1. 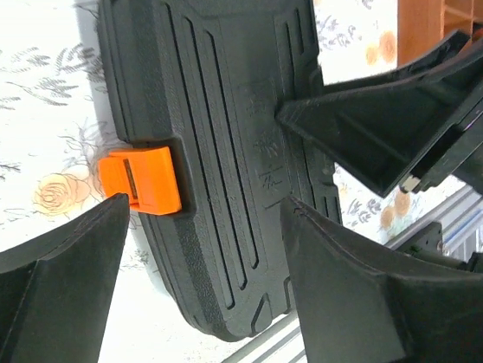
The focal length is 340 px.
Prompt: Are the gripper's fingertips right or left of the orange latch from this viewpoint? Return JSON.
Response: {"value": "right"}

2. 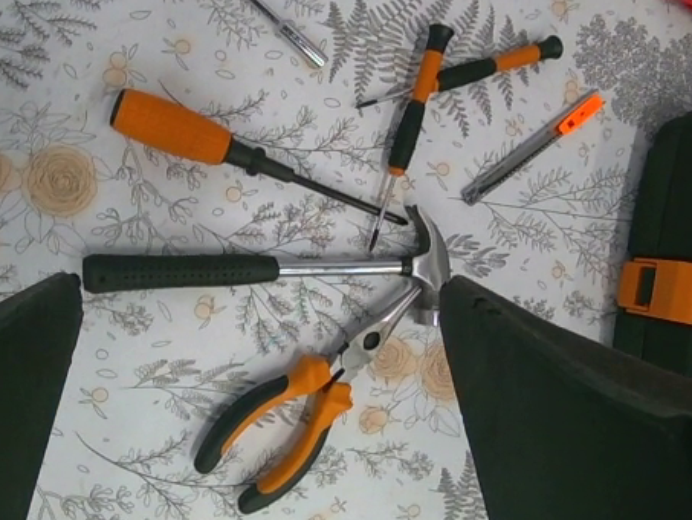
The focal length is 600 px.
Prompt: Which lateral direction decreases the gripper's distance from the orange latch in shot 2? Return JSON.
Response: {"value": "right"}

